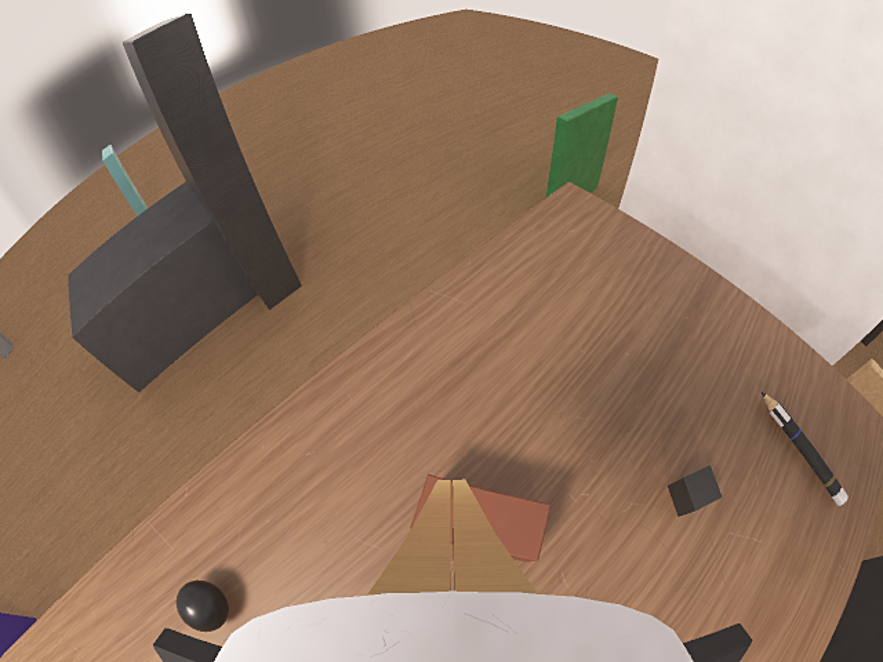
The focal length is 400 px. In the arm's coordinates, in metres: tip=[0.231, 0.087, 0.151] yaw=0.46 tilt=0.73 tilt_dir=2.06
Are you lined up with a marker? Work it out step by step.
Marker: pixel (806, 450)
Spot straight below the gripper: (457, 519)
Gap right in the image: about 0.313 m
Gap up in the image: about 0.016 m
Image right, in the arm's axes = (cos(yaw), sin(yaw)) = (cos(0.46), sin(0.46)) = (0.896, 0.444)
Image up, in the arm's axes = (-sin(yaw), cos(yaw)) = (-0.444, 0.896)
Move = gap right * image right + gap up * image up = 0.313 * (0.896, 0.444) + 0.016 * (-0.444, 0.896) = (0.273, 0.153) m
Target = tip + move = (0.231, 0.087) + (0.273, 0.153) = (0.504, 0.240) m
Distance to move = sqrt(0.273^2 + 0.153^2) = 0.313 m
Lined up (within 0.02 m)? 0.313 >= 0.02, so no
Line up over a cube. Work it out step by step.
Cube: pixel (694, 491)
Spot straight below the gripper: (457, 519)
Gap right in the image: about 0.167 m
Gap up in the image: about 0.003 m
Image right, in the arm's axes = (cos(yaw), sin(yaw)) = (cos(0.46), sin(0.46)) = (0.896, 0.444)
Image up, in the arm's axes = (-sin(yaw), cos(yaw)) = (-0.444, 0.896)
Move = gap right * image right + gap up * image up = 0.167 * (0.896, 0.444) + 0.003 * (-0.444, 0.896) = (0.148, 0.077) m
Target = tip + move = (0.231, 0.087) + (0.148, 0.077) = (0.379, 0.164) m
Distance to move = sqrt(0.148^2 + 0.077^2) = 0.167 m
Lined up already (within 0.02 m)? 0.167 >= 0.02, so no
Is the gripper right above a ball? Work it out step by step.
Ball: pixel (202, 606)
Spot straight below the gripper: (457, 519)
Gap right in the image: about -0.170 m
Gap up in the image: about -0.075 m
Image right, in the arm's axes = (cos(yaw), sin(yaw)) = (cos(0.46), sin(0.46)) = (0.896, 0.444)
Image up, in the arm's axes = (-sin(yaw), cos(yaw)) = (-0.444, 0.896)
Move = gap right * image right + gap up * image up = -0.170 * (0.896, 0.444) + (-0.075) * (-0.444, 0.896) = (-0.119, -0.143) m
Target = tip + move = (0.231, 0.087) + (-0.119, -0.143) = (0.112, -0.056) m
Distance to move = sqrt((-0.119)^2 + (-0.143)^2) = 0.186 m
Lined up (within 0.02 m)? 0.186 >= 0.02, so no
